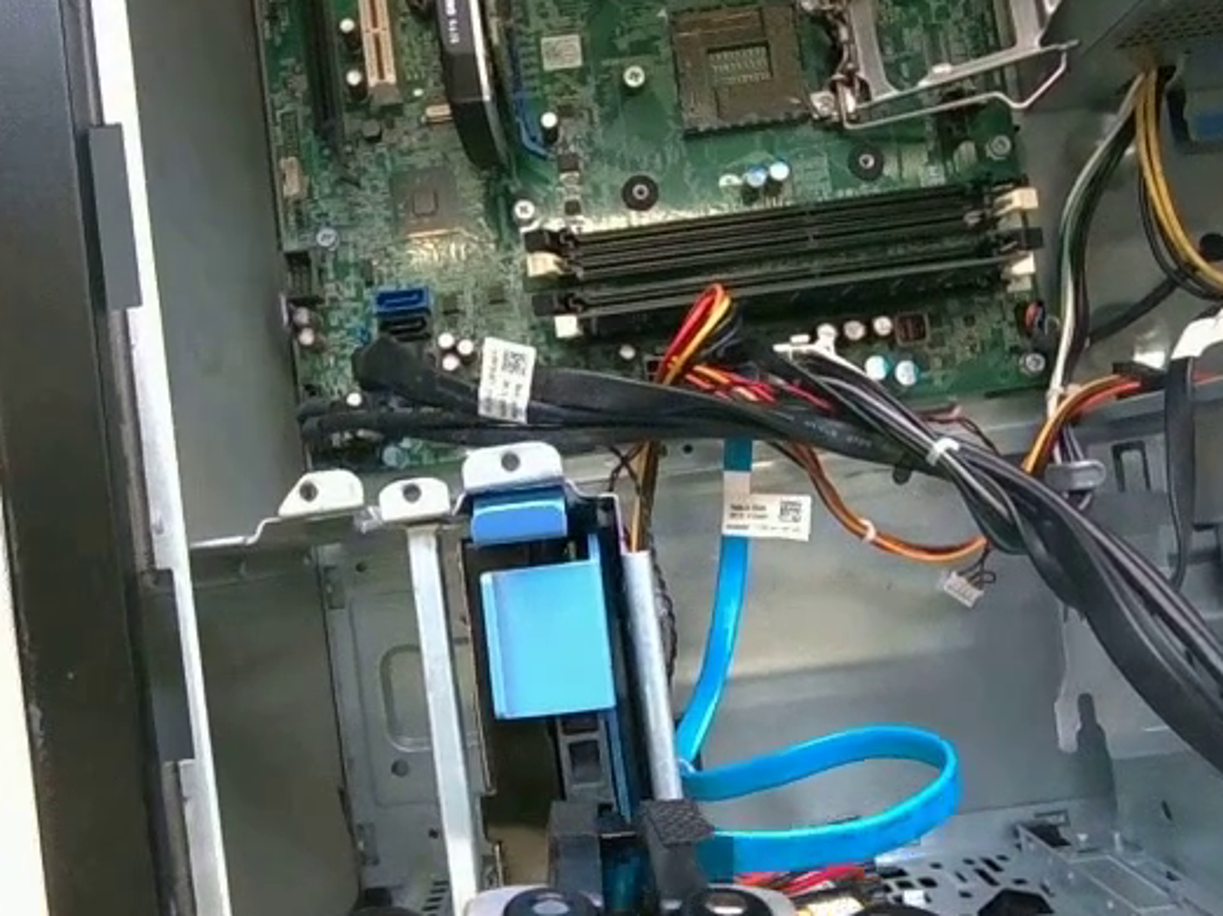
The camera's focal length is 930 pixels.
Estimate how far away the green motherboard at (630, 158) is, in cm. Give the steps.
Real size ~ 24.6 cm
Edge pixels: (275, 158), (1017, 158)
Size in the image = 1017 - 275 = 742 px
Distance = focal length * real size / size in the image = 930 * 24.6 / 742 = 30.8 cm
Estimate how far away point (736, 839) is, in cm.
16.2
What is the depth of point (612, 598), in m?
0.173
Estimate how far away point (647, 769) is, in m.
0.171
